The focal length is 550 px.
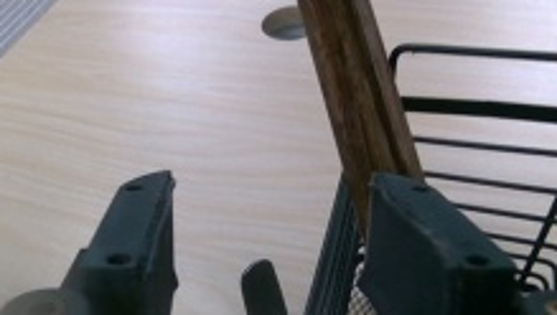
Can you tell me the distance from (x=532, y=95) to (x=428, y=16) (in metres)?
0.111

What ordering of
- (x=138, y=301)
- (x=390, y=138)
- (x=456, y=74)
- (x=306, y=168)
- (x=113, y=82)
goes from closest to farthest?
(x=138, y=301) < (x=390, y=138) < (x=306, y=168) < (x=456, y=74) < (x=113, y=82)

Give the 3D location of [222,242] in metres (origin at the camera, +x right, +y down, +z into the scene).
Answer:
(-0.033, 0.050, 0.318)

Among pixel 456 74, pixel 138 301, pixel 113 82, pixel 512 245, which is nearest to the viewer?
pixel 138 301

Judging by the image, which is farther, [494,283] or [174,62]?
[174,62]

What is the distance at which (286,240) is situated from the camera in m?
0.316

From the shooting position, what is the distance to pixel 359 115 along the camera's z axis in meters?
0.172

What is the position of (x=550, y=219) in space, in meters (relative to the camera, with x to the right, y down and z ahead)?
(0.104, 0.024, 0.222)

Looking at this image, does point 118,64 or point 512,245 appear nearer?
point 512,245

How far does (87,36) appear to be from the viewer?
48.3 centimetres

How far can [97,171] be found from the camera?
367 mm

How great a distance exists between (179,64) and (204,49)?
0.026 metres

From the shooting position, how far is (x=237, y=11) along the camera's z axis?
484 mm

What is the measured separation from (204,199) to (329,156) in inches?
3.30

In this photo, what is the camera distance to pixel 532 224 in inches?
12.20

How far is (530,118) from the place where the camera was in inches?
7.46

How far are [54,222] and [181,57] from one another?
17.5cm

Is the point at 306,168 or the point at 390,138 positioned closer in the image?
the point at 390,138

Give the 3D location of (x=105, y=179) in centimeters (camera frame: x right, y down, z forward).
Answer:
(-11.7, 1.4, 36.1)

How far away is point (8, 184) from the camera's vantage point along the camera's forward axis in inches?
14.44

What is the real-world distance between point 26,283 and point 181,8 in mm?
286

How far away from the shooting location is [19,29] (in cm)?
50.5

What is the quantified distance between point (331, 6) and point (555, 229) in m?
0.205
